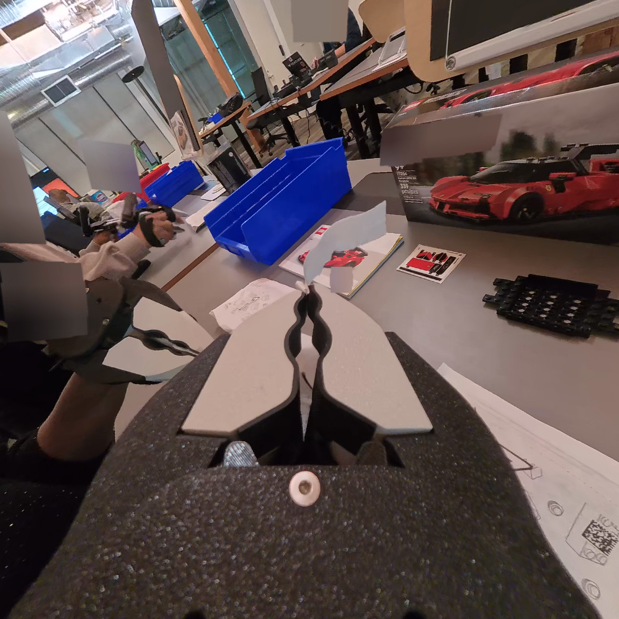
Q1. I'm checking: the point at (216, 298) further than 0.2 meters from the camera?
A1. Yes

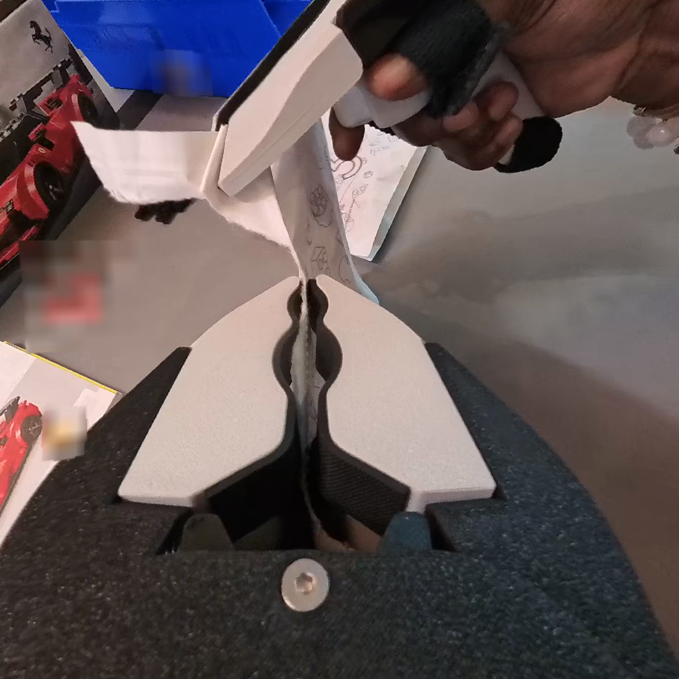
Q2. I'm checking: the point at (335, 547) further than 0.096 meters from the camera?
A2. Yes

